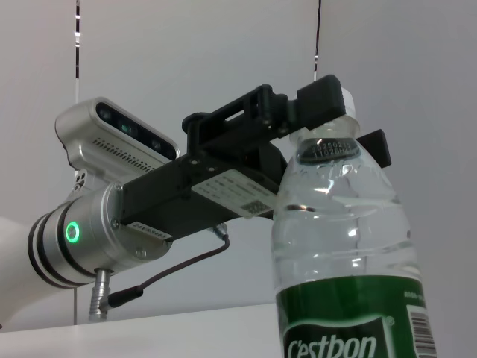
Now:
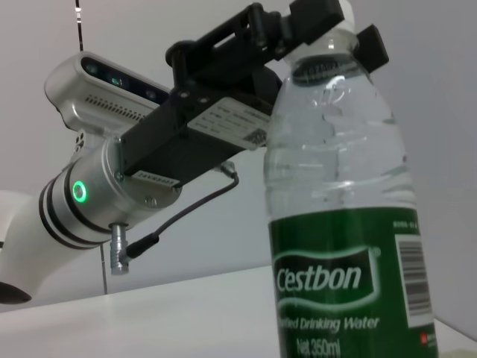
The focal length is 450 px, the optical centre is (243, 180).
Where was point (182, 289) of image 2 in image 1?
[155, 324]
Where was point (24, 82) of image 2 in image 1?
[16, 103]
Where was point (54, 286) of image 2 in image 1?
[23, 312]
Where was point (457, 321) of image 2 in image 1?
out of view
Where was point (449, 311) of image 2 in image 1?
out of view
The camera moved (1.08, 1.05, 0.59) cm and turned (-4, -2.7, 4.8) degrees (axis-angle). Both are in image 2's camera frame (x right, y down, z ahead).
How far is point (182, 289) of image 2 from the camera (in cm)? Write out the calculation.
Match in image 1: (155, 324)
Lens distortion: small
With the camera's turn undone = (155, 324) rotated by (4, 2.7, -4.8) degrees = (189, 295)
Disparity in x = 189 - 182 = 7 px, too small to triangulate
Estimated depth ≈ 72.0 cm
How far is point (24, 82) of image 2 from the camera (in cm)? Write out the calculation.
Match in image 1: (16, 103)
Lens distortion: small
With the camera's turn undone = (16, 103) rotated by (4, 2.7, -4.8) degrees = (32, 91)
Disparity in y = 91 - 82 = 9 px, too small to triangulate
Estimated depth ≈ 66.4 cm
